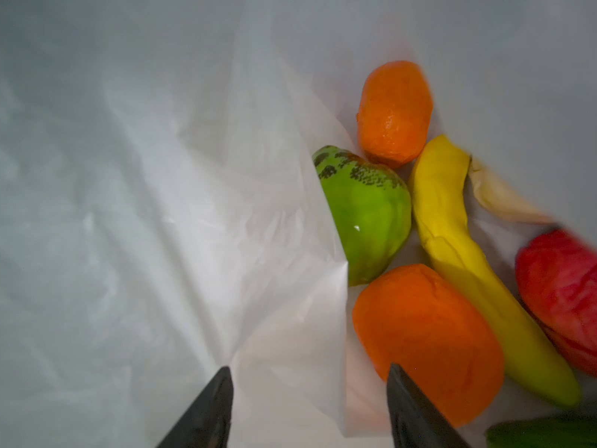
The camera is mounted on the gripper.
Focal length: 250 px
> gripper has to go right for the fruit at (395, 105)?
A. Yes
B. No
A.
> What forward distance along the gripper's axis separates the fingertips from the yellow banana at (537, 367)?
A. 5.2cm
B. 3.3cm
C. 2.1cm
C.
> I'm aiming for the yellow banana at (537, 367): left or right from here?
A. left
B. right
B.
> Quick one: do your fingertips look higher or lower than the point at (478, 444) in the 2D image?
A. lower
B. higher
B.
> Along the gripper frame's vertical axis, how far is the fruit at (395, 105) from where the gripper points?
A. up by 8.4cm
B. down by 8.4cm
A.
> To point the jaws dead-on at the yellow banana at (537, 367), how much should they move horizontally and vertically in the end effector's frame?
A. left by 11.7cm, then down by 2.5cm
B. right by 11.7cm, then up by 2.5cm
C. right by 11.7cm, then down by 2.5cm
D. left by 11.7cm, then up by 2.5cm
C.
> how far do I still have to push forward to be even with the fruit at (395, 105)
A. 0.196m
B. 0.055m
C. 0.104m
C.
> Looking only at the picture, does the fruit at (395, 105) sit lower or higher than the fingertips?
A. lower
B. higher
B.
